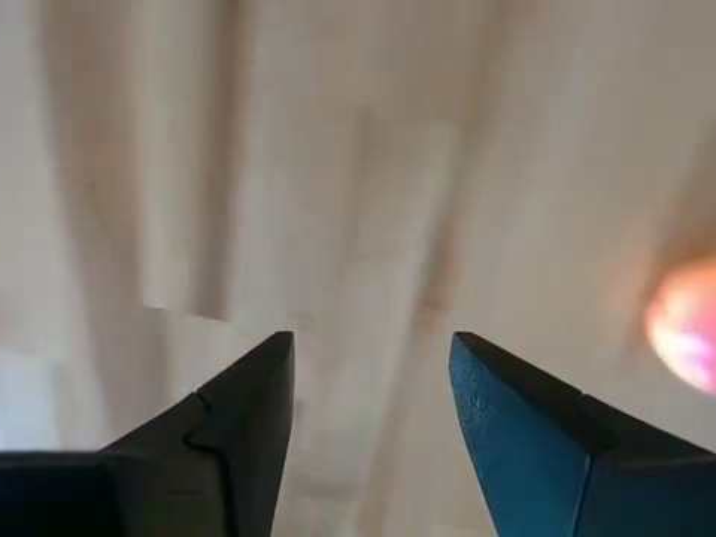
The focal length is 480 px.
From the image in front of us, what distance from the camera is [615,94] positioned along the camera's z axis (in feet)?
0.674

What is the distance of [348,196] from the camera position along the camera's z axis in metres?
0.236

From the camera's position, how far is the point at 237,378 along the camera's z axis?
0.263ft

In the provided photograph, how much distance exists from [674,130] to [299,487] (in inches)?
11.90

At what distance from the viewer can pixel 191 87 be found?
0.716 ft

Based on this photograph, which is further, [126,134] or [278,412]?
[126,134]

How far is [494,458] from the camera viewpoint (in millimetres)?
86

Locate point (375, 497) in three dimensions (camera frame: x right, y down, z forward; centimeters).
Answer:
(1.1, 15.8, 33.2)

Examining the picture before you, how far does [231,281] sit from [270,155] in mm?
75

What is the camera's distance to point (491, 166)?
0.733 ft

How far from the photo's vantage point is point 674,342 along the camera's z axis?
0.207 m

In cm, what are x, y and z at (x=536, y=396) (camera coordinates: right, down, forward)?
(2.8, 2.0, 7.6)

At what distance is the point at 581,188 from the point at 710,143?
53 mm

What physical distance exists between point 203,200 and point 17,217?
0.110m

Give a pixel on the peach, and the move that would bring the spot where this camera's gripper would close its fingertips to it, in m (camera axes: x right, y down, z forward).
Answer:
[715,324], offset (0.133, 0.002, 0.082)

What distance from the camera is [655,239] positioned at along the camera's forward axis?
0.232 m

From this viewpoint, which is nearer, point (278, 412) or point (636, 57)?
point (278, 412)

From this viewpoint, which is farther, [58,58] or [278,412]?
[58,58]
